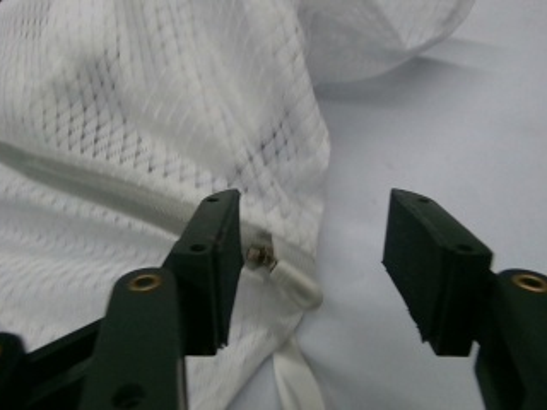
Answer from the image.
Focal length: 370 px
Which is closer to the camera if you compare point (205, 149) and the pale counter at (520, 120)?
The nearer one is point (205, 149).
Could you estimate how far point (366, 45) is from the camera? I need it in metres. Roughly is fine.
Approximately 0.19 m.
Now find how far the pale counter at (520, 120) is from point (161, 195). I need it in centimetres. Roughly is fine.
Just about 20 cm.
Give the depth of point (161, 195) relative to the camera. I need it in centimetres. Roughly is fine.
Somewhere near 15 cm.
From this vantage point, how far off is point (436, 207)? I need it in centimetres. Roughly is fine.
It's 9 cm away.
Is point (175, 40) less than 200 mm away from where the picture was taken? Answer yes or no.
Yes.
